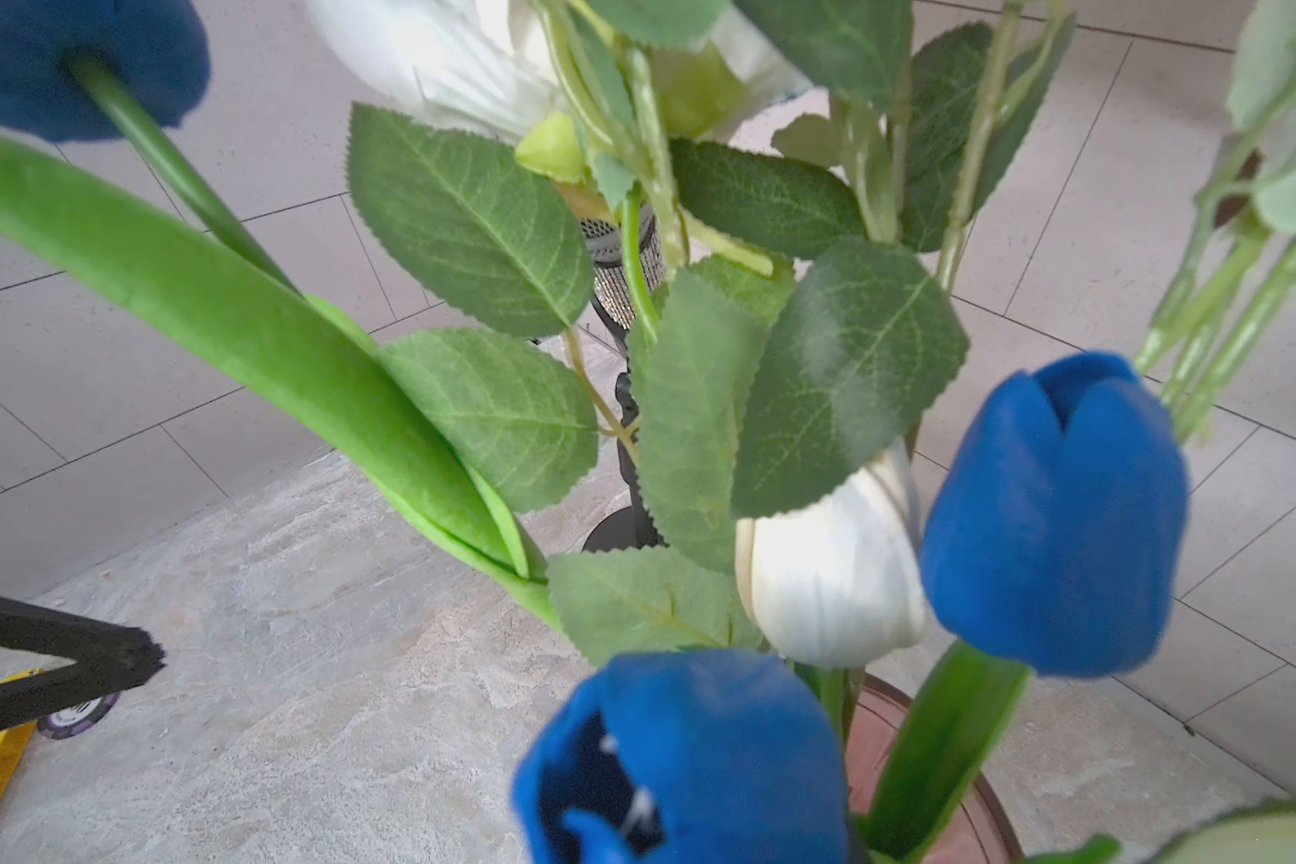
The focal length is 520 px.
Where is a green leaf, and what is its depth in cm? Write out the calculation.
Pixel: (476, 225)
Edge pixels: (413, 273), (514, 155)
Span in the image = √((514 − 413)² + (273 − 155)²) = 155 px
Actual span ≈ 3.1 cm
Depth = focal length × actual span ÷ span in the image = 520 × 3.1 ÷ 155 = 10.4 cm
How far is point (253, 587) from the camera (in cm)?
41.6
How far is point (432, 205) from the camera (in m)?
0.106
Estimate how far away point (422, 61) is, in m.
0.097
